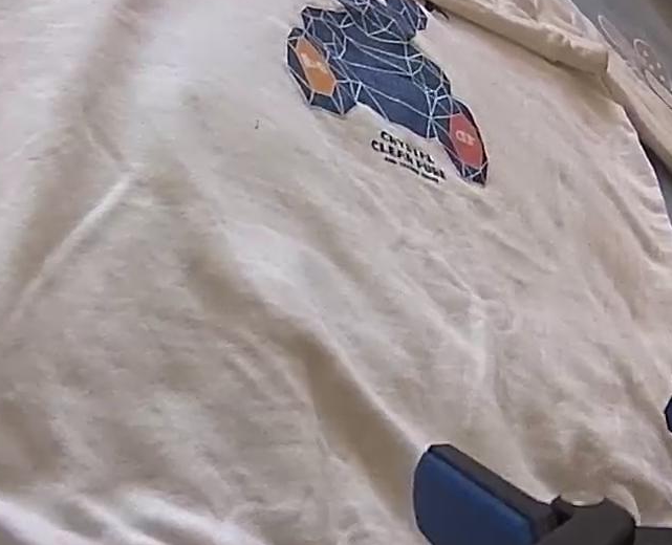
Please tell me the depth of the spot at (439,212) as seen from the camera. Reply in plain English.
Roughly 0.290 m from the viewpoint.
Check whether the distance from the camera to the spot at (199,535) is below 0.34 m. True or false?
true
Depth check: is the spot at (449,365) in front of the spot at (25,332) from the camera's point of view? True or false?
false
